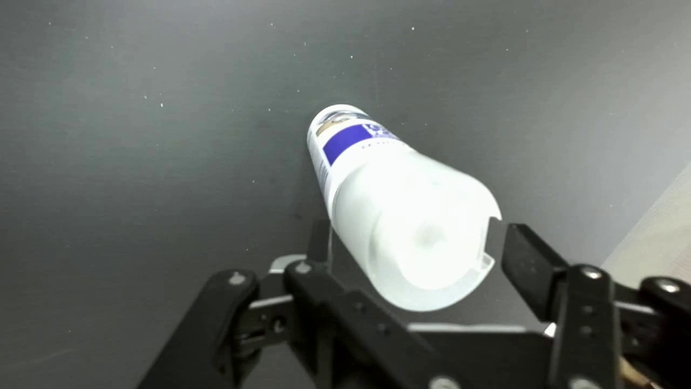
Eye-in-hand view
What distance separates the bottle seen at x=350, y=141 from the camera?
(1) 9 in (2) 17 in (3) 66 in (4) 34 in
1
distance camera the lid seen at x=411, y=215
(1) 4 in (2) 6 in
2
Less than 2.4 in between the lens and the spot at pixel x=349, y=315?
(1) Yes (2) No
2
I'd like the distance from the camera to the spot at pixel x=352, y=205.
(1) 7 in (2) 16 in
1
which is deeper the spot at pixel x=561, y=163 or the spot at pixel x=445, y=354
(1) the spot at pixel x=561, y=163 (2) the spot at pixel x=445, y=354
1
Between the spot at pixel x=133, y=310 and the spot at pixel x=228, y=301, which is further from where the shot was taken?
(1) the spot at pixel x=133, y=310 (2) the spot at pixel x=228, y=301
1
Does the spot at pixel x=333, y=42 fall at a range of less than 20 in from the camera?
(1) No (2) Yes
2
